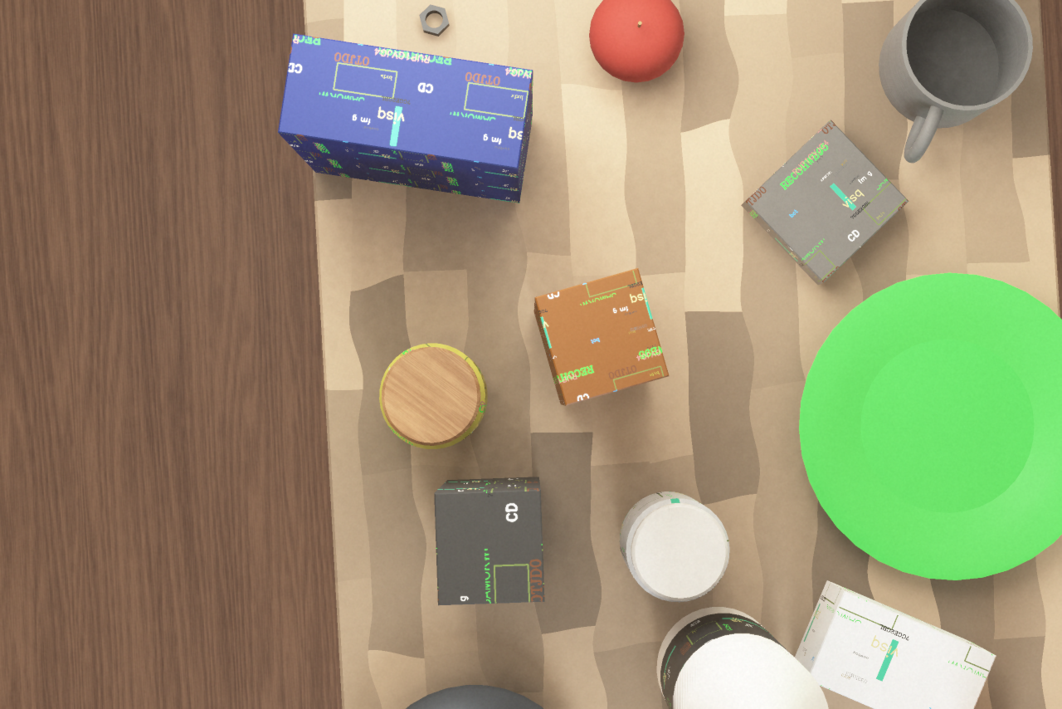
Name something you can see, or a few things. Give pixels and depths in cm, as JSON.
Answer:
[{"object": "box", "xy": [600, 337], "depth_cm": 117.2}, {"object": "mug", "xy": [952, 63], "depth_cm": 137.6}]

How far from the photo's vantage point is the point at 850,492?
1.360 m

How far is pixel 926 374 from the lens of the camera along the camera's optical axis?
137.1 cm

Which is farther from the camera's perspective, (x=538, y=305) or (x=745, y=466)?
(x=745, y=466)

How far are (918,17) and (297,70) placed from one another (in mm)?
477

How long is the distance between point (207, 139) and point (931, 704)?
105.7 cm

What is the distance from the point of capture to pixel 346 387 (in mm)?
1374

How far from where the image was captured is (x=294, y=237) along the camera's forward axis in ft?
6.606

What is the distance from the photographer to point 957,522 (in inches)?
53.76

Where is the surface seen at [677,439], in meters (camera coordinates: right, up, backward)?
(0.106, -0.061, -1.373)

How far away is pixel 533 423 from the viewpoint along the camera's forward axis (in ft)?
4.506

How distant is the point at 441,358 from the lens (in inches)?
50.18

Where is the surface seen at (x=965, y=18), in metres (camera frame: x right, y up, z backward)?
(0.314, 0.242, -1.376)

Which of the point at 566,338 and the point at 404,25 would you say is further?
the point at 404,25

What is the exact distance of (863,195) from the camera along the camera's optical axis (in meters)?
1.349

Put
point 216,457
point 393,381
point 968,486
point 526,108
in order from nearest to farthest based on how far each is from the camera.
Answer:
point 526,108, point 393,381, point 968,486, point 216,457

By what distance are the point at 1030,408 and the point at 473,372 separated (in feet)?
1.343

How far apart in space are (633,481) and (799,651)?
0.169 metres
